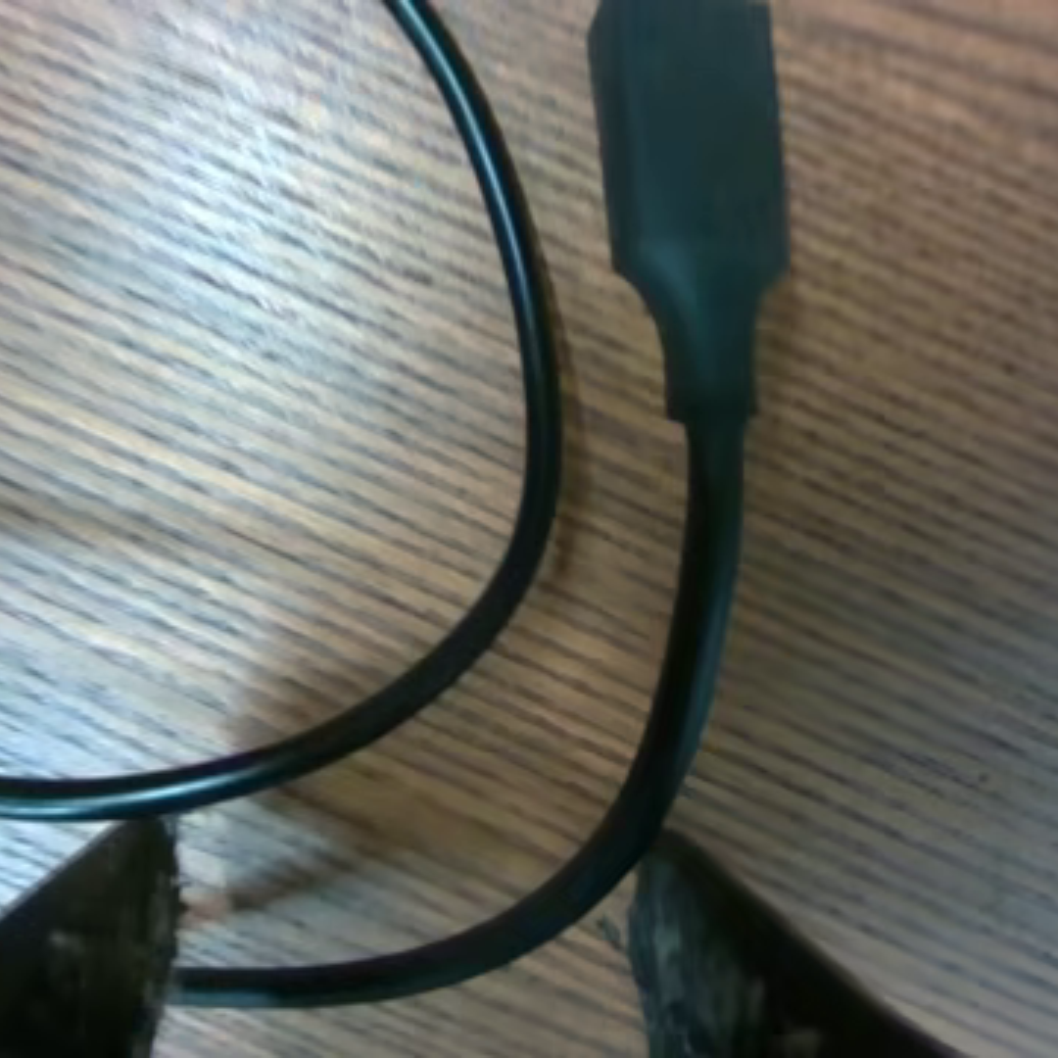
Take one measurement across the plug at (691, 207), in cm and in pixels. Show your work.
Real size ≈ 1.6 cm
Endpoints: (611, 217), (786, 197)
Size in pixels = √((786 − 611)² + (217 − 197)²) = 176 px
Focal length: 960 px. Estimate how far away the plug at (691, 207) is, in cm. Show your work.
Distance from the camera = focal length × real size / size in pixels = 960 × 1.6 / 176 = 8.7 cm
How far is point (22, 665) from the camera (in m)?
0.11
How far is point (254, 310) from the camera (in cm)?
10.3
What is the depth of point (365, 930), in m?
0.12
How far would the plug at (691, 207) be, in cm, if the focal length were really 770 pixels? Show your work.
Distance from the camera = focal length × real size / size in pixels = 770 × 1.6 / 176 = 7.0 cm
